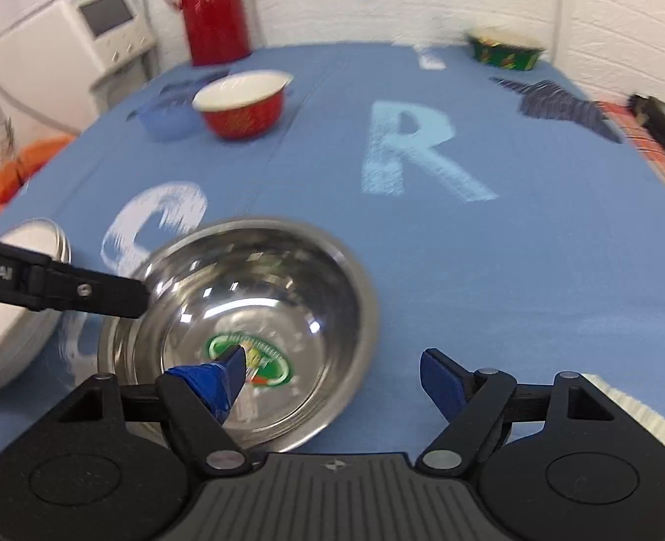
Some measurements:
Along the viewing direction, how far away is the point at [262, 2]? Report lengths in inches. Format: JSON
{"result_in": 25.9}
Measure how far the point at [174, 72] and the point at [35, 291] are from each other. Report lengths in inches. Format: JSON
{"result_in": 31.0}
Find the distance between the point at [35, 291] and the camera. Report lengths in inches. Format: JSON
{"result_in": 3.9}
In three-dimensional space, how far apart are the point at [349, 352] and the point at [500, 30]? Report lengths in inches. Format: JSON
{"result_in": 31.2}
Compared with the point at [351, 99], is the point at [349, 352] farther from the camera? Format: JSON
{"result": false}
